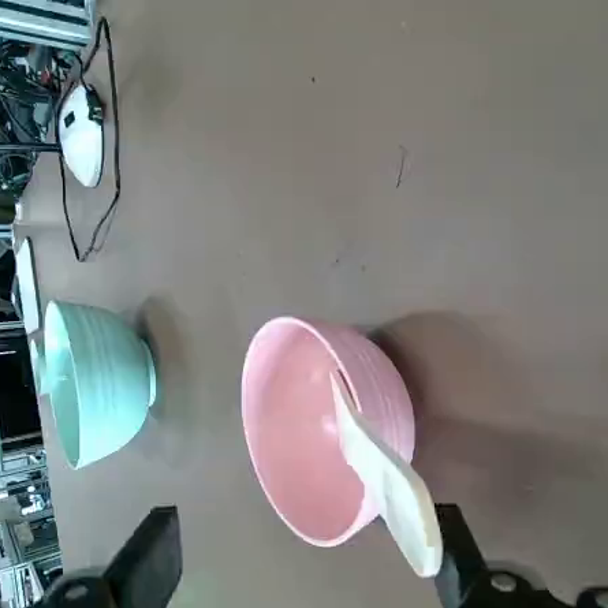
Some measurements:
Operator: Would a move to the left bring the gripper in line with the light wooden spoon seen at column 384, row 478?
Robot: no
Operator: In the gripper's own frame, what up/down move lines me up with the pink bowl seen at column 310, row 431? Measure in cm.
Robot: 2.7 cm down
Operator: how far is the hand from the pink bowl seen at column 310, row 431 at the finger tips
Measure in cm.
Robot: 17.2 cm
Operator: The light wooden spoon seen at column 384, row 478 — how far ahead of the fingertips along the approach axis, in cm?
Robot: 0.9 cm
